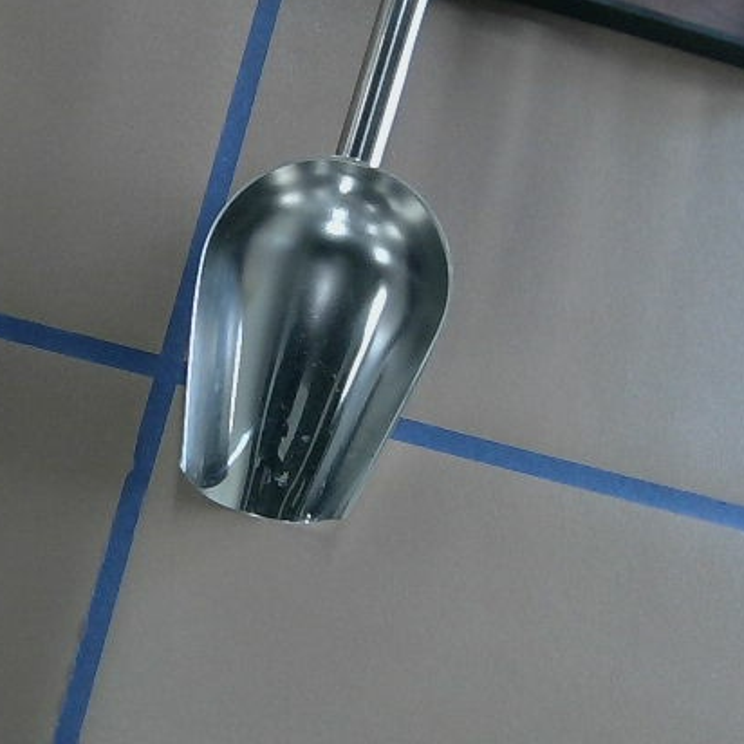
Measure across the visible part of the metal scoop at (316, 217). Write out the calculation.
Real size ≈ 8.2 cm
Edges: (231, 203), (442, 239)
Apparent size = sqrt((442 - 231)^2 + (239 - 203)^2) = 214 px
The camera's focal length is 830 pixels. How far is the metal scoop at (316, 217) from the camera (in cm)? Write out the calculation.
Depth = focal length * real size / apparent size = 830 * 8.2 / 214 = 31.8 cm
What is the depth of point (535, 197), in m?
0.37
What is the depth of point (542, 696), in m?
0.34
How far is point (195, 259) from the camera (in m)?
0.36
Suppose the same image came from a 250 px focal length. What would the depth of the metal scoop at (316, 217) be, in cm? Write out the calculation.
Depth = focal length * real size / apparent size = 250 * 8.2 / 214 = 9.6 cm
